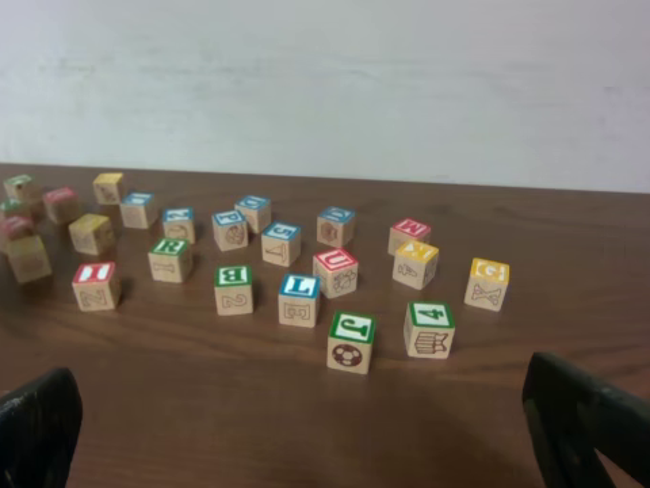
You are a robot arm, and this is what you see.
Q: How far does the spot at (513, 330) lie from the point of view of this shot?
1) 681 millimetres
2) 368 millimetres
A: 2
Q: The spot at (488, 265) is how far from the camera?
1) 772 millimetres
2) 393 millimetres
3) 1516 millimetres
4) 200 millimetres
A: 2
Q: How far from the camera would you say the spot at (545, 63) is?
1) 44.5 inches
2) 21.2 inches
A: 2
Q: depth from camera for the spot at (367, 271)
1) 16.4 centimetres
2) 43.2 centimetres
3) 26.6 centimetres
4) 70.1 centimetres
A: 2
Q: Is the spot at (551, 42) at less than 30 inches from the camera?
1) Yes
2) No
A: 1
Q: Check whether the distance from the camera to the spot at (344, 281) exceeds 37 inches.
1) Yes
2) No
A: 2
